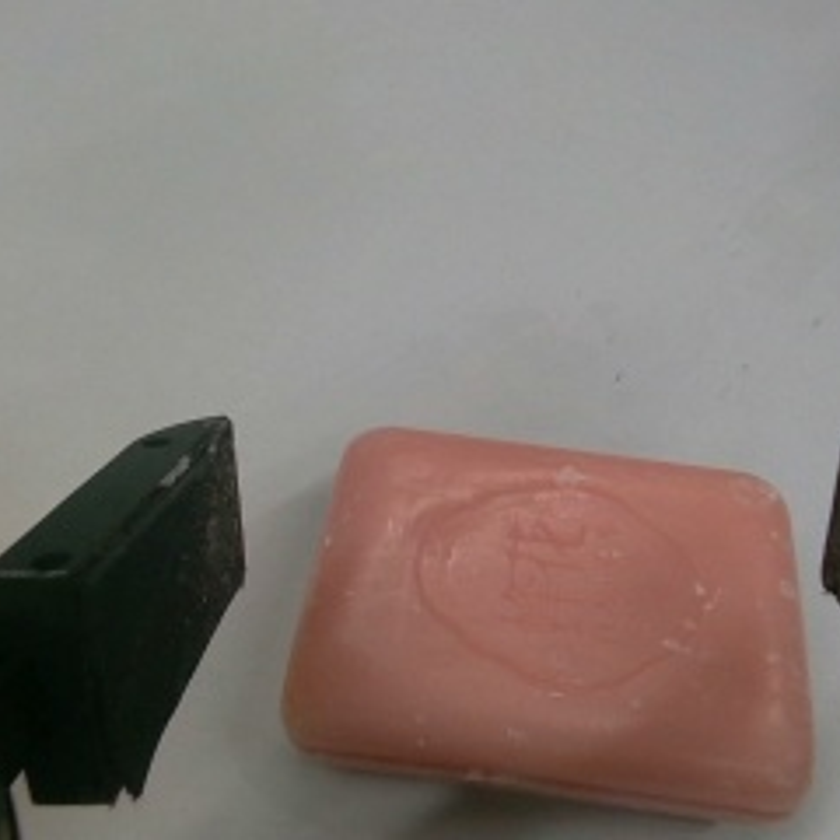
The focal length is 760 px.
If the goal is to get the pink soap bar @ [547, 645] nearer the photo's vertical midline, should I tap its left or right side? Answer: Right
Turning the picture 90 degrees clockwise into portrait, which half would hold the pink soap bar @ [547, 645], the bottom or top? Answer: Bottom
